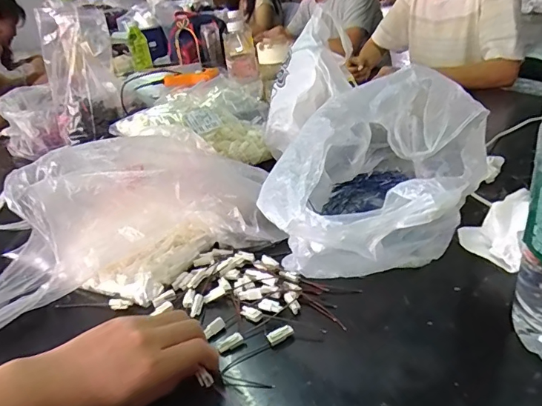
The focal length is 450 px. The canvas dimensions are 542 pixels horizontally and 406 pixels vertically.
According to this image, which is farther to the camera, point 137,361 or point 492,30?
point 492,30

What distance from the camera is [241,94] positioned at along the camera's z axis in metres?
1.02

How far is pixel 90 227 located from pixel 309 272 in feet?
0.87

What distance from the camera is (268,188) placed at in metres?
0.50

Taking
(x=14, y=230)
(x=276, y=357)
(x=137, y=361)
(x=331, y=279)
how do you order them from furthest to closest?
(x=14, y=230) → (x=331, y=279) → (x=276, y=357) → (x=137, y=361)

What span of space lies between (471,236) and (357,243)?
167 mm

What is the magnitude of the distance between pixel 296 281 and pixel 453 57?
110.2 centimetres

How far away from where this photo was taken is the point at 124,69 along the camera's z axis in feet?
7.60

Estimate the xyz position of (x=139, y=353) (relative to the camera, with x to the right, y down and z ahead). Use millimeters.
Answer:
(-109, 124, 368)

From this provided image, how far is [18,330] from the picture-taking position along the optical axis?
1.732 feet

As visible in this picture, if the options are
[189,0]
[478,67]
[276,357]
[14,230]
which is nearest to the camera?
[276,357]

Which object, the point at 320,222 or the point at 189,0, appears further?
the point at 189,0

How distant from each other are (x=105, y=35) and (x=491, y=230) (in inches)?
32.34

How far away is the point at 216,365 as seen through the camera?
1.352 ft

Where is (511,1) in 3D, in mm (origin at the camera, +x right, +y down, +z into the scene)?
(630, -530, 1167)

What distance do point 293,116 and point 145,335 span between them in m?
0.46

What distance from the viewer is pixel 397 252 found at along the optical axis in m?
0.51

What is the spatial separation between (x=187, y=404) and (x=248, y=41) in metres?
1.26

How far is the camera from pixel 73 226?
0.53 metres

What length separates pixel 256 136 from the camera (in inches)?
34.93

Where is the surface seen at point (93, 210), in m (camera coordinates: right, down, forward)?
(-0.209, 0.009, 0.527)

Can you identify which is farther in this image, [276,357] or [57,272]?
[57,272]

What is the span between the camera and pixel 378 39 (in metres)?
1.66
